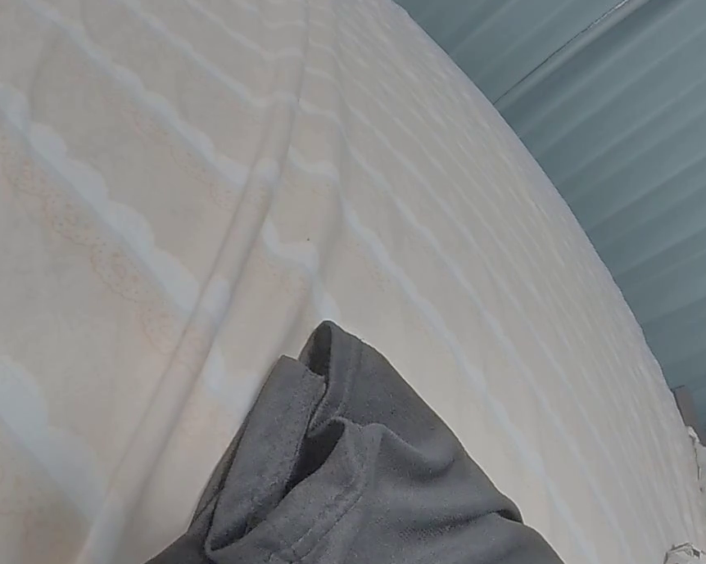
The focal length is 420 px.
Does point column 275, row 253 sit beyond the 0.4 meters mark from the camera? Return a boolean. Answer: False
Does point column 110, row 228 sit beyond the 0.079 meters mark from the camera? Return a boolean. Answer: True
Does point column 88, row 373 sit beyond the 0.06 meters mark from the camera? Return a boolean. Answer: True
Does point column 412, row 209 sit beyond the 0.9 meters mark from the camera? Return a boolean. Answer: False
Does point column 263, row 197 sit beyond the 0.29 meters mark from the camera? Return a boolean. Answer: False
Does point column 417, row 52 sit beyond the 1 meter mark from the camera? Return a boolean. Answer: False
